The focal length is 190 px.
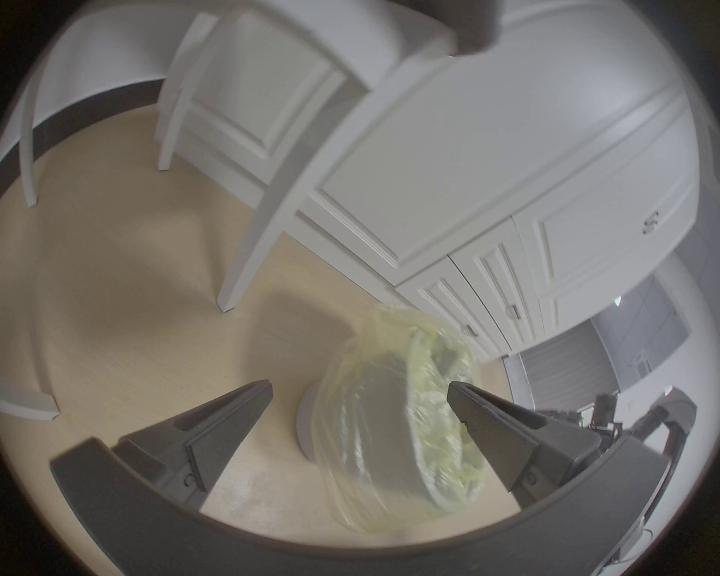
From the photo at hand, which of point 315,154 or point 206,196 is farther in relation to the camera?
point 206,196

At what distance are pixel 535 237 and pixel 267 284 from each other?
65.7 cm

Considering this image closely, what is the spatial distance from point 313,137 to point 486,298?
25.41 inches

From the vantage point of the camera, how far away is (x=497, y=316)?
2.049 ft

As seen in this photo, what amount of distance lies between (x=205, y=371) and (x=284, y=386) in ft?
0.43

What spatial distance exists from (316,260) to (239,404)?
47.4 centimetres

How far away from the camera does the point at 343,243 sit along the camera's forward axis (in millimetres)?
479

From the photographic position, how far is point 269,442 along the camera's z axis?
0.23 meters

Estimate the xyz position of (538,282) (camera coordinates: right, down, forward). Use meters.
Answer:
(0.581, -0.022, 0.490)

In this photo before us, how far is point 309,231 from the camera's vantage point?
1.543 ft

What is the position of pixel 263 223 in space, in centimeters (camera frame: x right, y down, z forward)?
(-8.9, -6.1, 16.6)

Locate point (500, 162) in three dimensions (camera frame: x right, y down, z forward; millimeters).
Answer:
(279, -249, 288)

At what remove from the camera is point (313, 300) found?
1.462ft

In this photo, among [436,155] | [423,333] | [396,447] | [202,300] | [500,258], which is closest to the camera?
[396,447]

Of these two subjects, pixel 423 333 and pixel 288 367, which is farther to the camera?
pixel 288 367

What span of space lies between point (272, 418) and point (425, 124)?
0.55 metres

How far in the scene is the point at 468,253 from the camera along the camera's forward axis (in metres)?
0.45

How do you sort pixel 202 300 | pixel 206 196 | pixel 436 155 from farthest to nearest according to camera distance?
pixel 206 196
pixel 436 155
pixel 202 300

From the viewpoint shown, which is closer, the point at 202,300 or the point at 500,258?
the point at 202,300

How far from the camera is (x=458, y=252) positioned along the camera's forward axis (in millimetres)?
460

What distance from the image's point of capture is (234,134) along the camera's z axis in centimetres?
29.0

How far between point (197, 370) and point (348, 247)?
0.41 metres

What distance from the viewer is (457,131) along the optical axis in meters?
0.27
